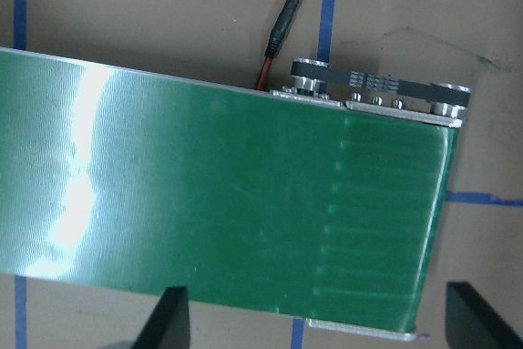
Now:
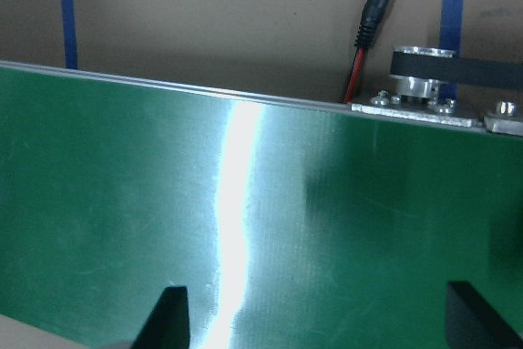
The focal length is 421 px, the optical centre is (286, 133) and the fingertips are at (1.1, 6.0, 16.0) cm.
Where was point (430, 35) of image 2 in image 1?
[311, 52]
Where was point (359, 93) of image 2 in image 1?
[265, 86]
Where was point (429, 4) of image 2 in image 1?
[311, 33]
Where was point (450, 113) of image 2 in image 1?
[328, 98]
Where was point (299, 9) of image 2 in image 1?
[226, 27]
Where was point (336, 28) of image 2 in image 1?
[251, 42]
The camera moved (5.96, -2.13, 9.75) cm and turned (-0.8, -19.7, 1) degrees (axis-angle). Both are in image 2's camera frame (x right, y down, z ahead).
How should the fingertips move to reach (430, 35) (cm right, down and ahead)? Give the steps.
Match in image 1: (311, 52)
Lens distortion: small
With the camera's turn undone = (311, 52) rotated by (0.8, 19.7, -1) degrees = (464, 37)
Disparity in x = 464 − 430 = 34 px
Pixels from centre = 464 − 286 = 178 px
Depth = (focal length × move right − pixels from centre × move ahead) / disparity = (421 × 5.96 − 178 × 9.75) / 34 = (2509.16 − 1735.5) / 34 = 773.66 / 34 = 22.8 cm
Right of the camera = (x − centre x) × depth / focal length = (430 − 286) × 22.8 / 421 = 7.8 cm
Down from the camera = (y − centre y) × depth / focal length = (35 − 133) × 22.8 / 421 = -5.3 cm
Offset = (right, down, depth) − fingertips = (7.8, -5.3, 22.8) − (1.1, 6.0, 16.0) = (6.7, -11.3, 6.8) cm
Between the fingers? no
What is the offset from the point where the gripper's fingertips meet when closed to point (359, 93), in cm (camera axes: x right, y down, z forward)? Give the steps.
Match in image 1: (265, 86)
Lens distortion: small
With the camera's turn undone = (265, 86) rotated by (0.8, 19.7, -1) degrees = (413, 77)
Disparity in x = 413 − 359 = 54 px
Pixels from centre = 413 − 286 = 127 px
Depth = (focal length × move right − pixels from centre × move ahead) / disparity = (421 × 5.96 − 127 × 9.75) / 54 = (2509.16 − 1238.25) / 54 = 1270.91 / 54 = 23.5 cm
Right of the camera = (x − centre x) × depth / focal length = (359 − 286) × 23.5 / 421 = 4.1 cm
Down from the camera = (y − centre y) × depth / focal length = (93 − 133) × 23.5 / 421 = -2.2 cm
Offset = (right, down, depth) − fingertips = (4.1, -2.2, 23.5) − (1.1, 6.0, 16.0) = (3.0, -8.2, 7.5) cm
Between the fingers? no
